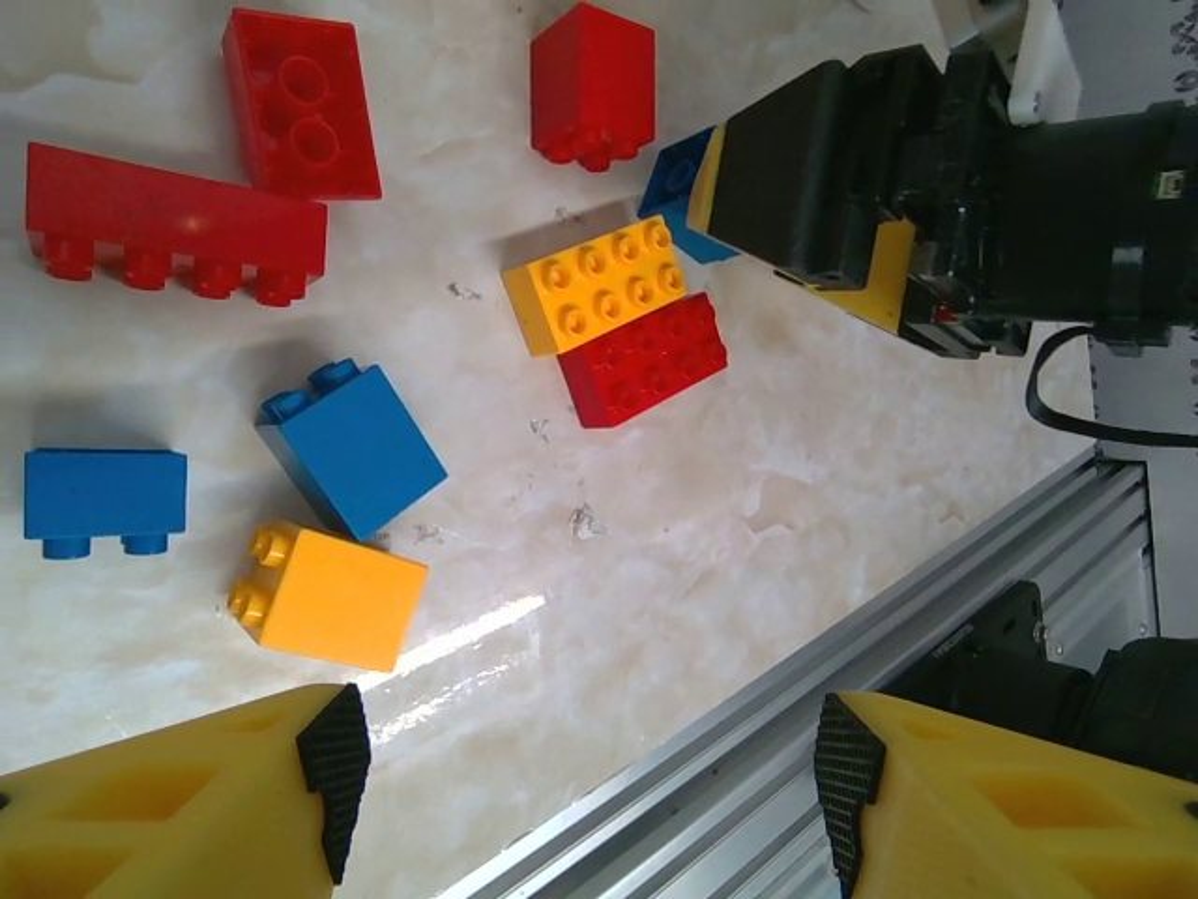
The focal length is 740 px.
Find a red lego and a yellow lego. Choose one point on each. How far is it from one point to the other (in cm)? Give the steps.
Red lego: pixel (152, 223), depth ≈ 17.0 cm
Yellow lego: pixel (575, 294), depth ≈ 25.3 cm
Gap across the image ≈ 9.7 cm
Depth gap = 25.3 − 17.0 = 8.3 cm
Distance = √(gap across the image² + depth gap²) = √(9.7² + 8.3²) = 12.8 cm
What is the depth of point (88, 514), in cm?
16.4
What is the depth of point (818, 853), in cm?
36.9
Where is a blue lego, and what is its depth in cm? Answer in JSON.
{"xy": [85, 495], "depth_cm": 16.4}
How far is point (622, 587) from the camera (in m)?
0.29
